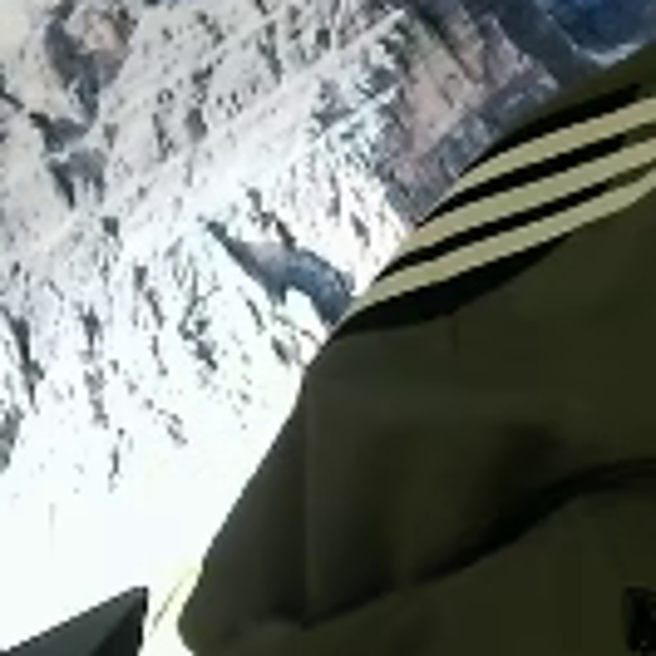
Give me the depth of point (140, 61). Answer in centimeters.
68.5 centimeters or so.
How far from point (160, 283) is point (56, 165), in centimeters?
roughly 10.7 centimeters
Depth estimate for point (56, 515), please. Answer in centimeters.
Roughly 59.8 centimeters from the viewpoint.
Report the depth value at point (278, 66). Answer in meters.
Roughly 0.653 meters.
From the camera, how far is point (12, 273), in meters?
About 0.661 meters.
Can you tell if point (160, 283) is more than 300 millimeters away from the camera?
Yes
